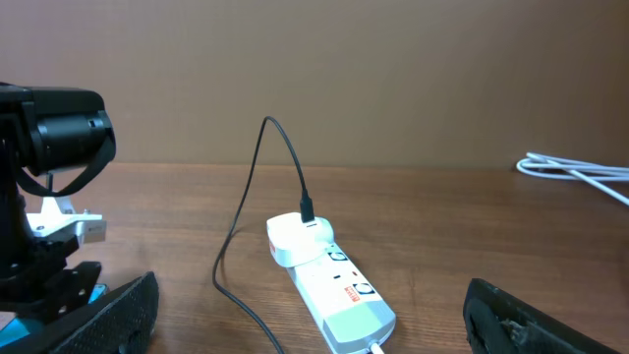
The point at (121, 73) lies at roughly 615mm from the camera.
In the real scene, the point at (121, 73) and the point at (454, 218) are separated by 653mm, point to point.
The point at (543, 80) lies at roughly 542mm from the camera.
